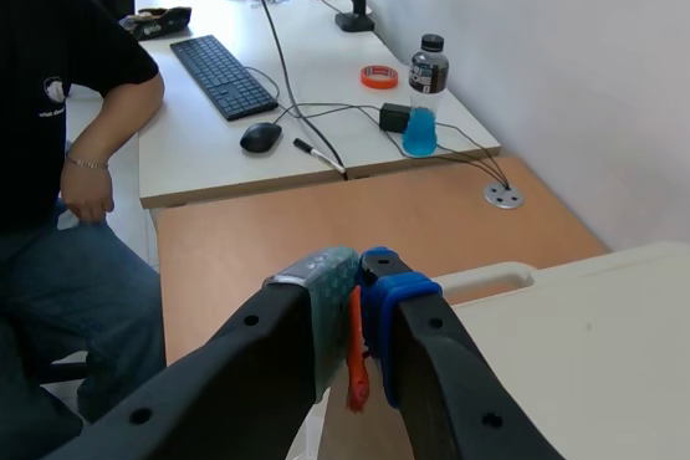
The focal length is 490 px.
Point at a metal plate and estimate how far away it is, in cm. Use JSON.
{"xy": [510, 198], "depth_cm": 90.1}
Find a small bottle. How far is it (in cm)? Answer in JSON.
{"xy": [429, 64], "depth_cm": 82.6}
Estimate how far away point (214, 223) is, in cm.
78.8
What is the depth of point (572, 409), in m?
0.361
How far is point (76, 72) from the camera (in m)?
0.852
